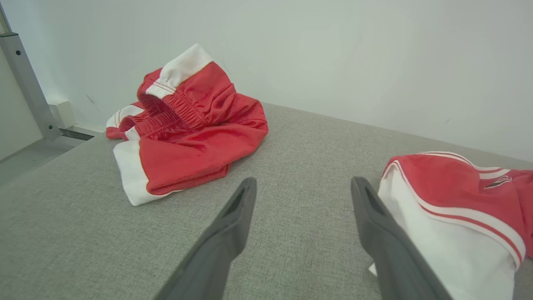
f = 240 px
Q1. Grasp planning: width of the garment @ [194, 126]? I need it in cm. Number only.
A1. 15

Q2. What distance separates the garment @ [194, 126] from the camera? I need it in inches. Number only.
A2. 10

